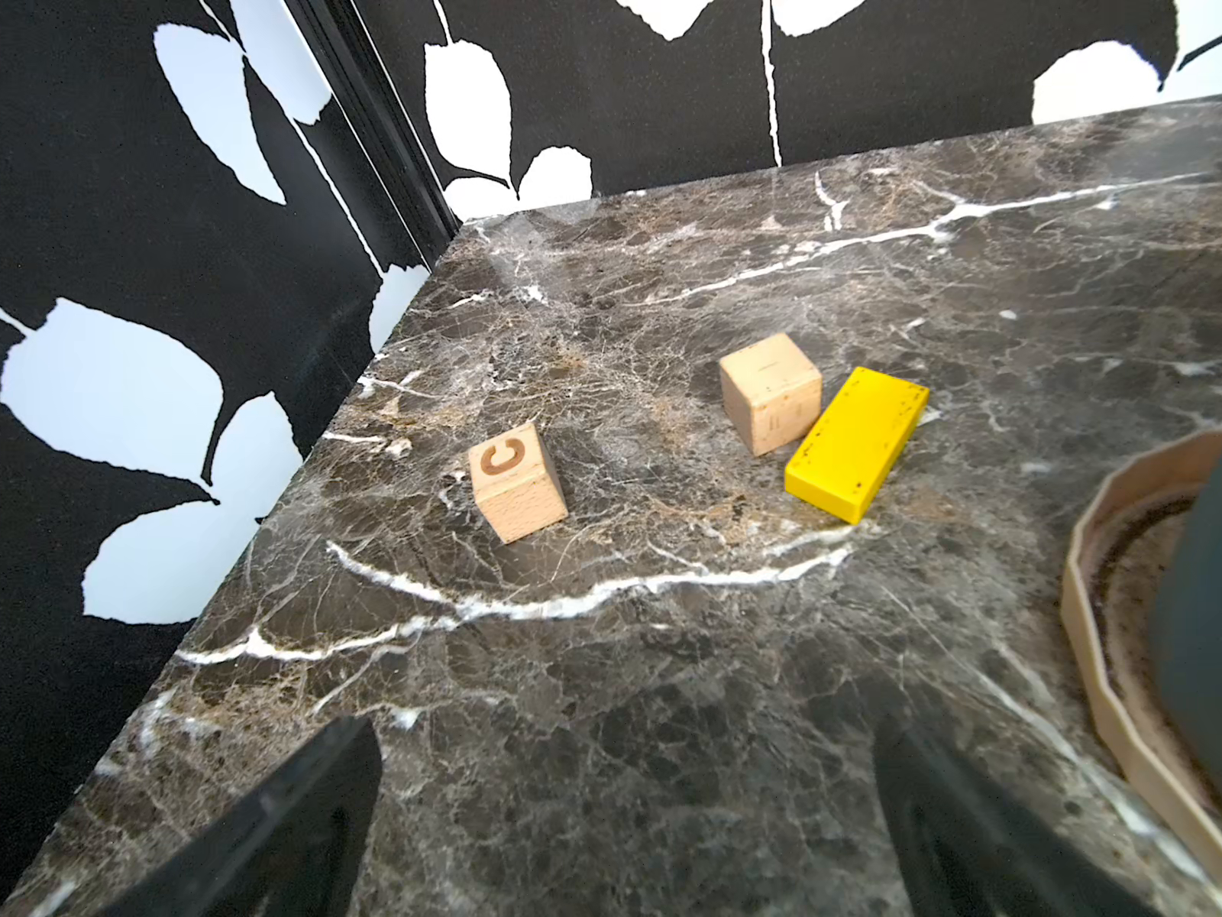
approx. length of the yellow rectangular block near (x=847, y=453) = 6 centimeters
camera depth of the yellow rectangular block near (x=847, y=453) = 18 centimeters
